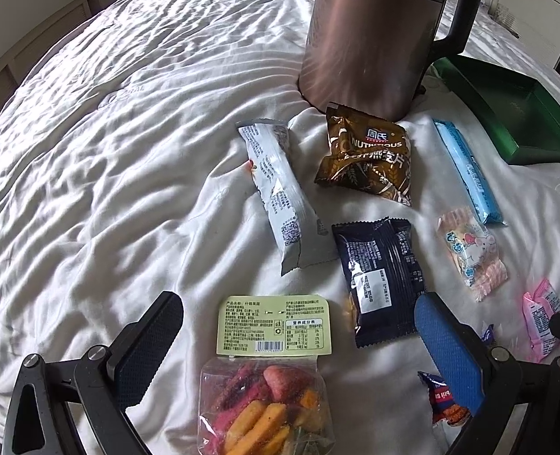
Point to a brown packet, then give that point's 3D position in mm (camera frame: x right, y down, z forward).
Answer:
(365,155), at (67, -56, 202)

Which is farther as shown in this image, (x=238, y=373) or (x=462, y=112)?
(x=462, y=112)

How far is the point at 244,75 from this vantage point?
0.28 m

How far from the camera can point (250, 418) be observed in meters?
0.11

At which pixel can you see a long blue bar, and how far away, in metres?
(466,170), 0.217 metres

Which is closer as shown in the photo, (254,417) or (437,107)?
(254,417)

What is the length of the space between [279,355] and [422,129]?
0.825ft

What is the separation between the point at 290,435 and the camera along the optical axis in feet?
0.35

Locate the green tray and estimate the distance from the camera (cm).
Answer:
(513, 114), 28.4 cm

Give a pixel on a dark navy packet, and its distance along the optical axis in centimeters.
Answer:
(381,279), 16.2 centimeters

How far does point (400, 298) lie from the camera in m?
0.16

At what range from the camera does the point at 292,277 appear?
0.584 feet

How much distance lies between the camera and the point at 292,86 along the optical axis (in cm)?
29.2

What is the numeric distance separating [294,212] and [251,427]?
0.421 feet

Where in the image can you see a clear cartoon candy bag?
(471, 252)

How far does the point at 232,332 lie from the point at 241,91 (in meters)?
0.23

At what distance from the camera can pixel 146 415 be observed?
0.446 ft

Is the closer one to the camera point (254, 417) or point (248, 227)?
point (254, 417)

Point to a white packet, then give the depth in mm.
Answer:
(278, 186), 189 mm

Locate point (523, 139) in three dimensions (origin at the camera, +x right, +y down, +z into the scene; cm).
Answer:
(34.4, -12.2, 25.8)

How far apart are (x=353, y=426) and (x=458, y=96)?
405 millimetres

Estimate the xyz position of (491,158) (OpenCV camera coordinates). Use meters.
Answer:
(0.235, -0.074, 0.232)

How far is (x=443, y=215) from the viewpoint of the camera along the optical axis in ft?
0.63
